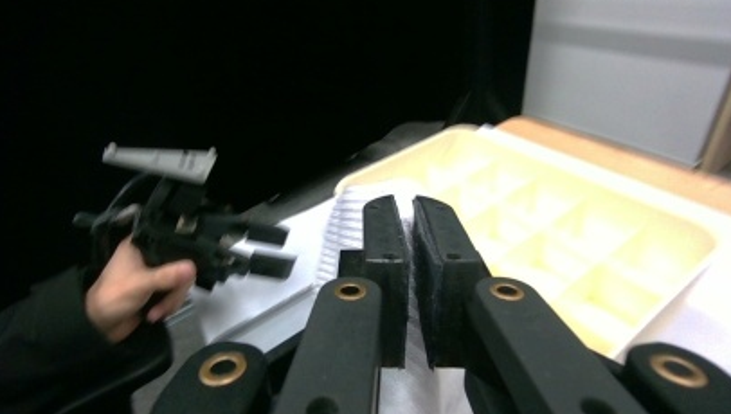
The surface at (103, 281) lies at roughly 318 mm from the camera.
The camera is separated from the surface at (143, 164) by 312 mm.
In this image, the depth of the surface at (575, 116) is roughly 1582 mm.
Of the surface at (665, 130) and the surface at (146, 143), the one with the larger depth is the surface at (665, 130).
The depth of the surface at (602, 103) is 1466 mm.
